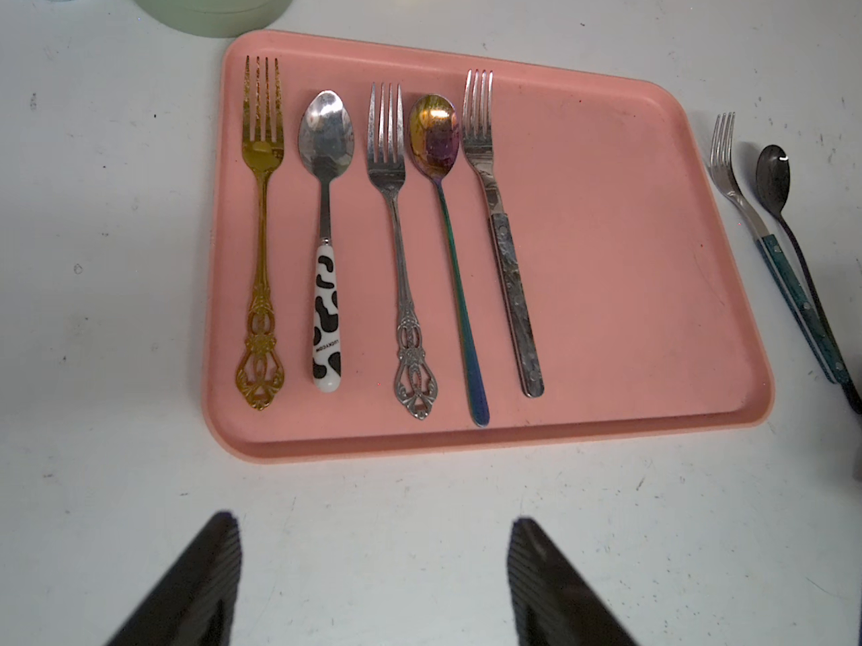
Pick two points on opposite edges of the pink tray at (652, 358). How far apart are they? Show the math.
Real span ≈ 27.3 cm
Opposite edges: (488, 60), (488, 445)
Apparent span = 445 − 60 = 385 px
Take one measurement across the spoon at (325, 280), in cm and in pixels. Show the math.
Real span ≈ 18.3 cm
Opposite edges: (325, 91), (325, 392)
Apparent span = 392 − 91 = 301 px
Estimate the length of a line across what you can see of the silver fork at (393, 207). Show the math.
Real span ≈ 21.6 cm
Opposite edges: (379, 91), (419, 419)
Apparent span = √((419 − 379)² + (419 − 91)²) = 330 px
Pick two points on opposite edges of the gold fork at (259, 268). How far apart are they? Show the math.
Real span ≈ 22.5 cm
Opposite edges: (259, 57), (259, 409)
Apparent span = 409 − 57 = 352 px
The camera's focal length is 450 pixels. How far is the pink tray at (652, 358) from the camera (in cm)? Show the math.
Distance = focal length × real span / apparent span = 450 × 27.3 / 385 = 31.9 cm
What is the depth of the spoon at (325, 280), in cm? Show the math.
Distance = focal length × real span / apparent span = 450 × 18.3 / 301 = 27.4 cm
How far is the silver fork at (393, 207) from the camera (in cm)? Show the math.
Distance = focal length × real span / apparent span = 450 × 21.6 / 330 = 29.5 cm
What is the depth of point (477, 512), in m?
0.257
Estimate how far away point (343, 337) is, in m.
0.271
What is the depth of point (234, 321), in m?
0.259
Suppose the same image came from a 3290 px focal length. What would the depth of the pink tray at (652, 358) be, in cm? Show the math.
Distance = focal length × real span / apparent span = 3290 × 27.3 / 385 = 233.3 cm
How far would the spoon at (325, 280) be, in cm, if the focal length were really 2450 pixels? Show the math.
Distance = focal length × real span / apparent span = 2450 × 18.3 / 301 = 149.0 cm
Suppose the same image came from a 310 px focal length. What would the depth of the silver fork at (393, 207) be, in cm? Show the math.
Distance = focal length × real span / apparent span = 310 × 21.6 / 330 = 20.3 cm
